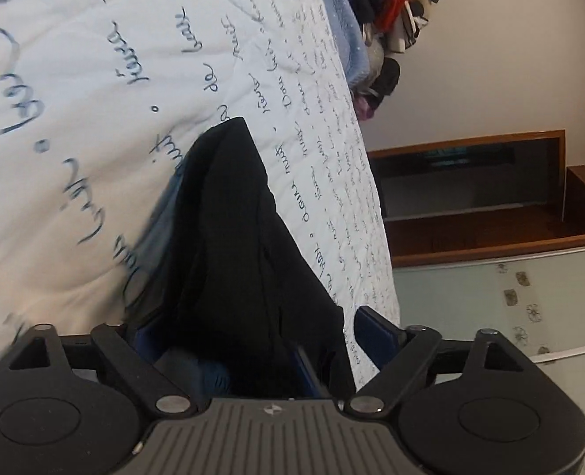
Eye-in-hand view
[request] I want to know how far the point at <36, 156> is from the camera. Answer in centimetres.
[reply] 9.9 cm.
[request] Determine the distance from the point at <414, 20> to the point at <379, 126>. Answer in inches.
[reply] 39.3 in.
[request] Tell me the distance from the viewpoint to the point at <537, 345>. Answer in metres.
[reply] 1.086 m.
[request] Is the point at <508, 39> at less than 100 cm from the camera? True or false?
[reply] False.
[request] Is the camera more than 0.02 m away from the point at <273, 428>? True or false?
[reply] True.
